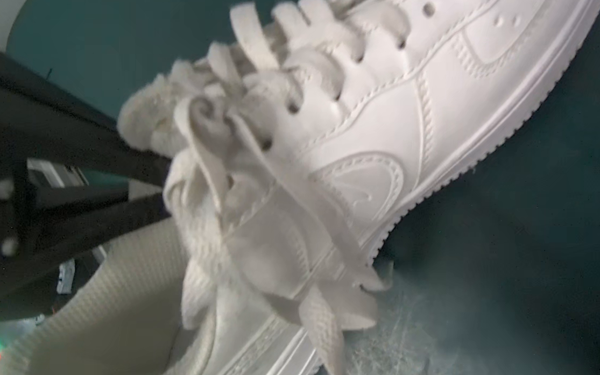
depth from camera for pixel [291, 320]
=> approximately 11 centimetres
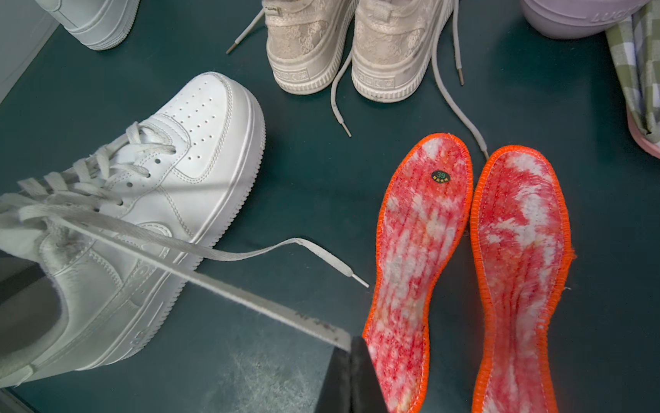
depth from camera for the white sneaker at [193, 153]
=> approximately 23 centimetres
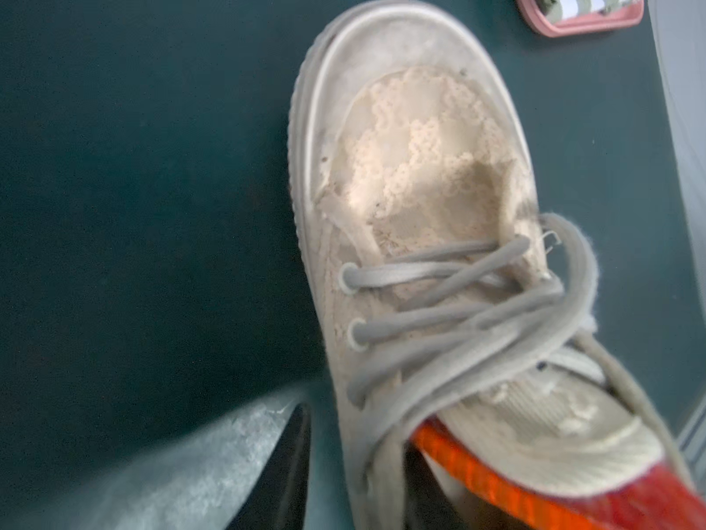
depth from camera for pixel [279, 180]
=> approximately 13 centimetres
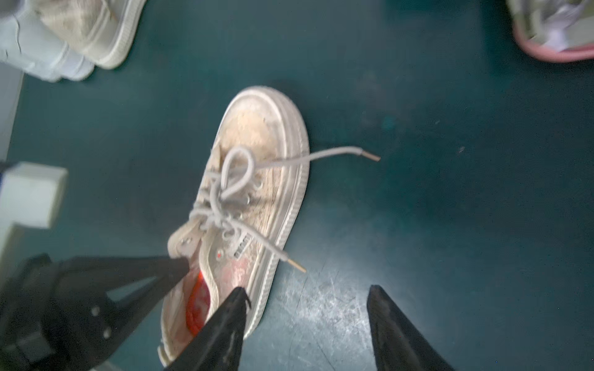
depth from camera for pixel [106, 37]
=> approximately 32 centimetres
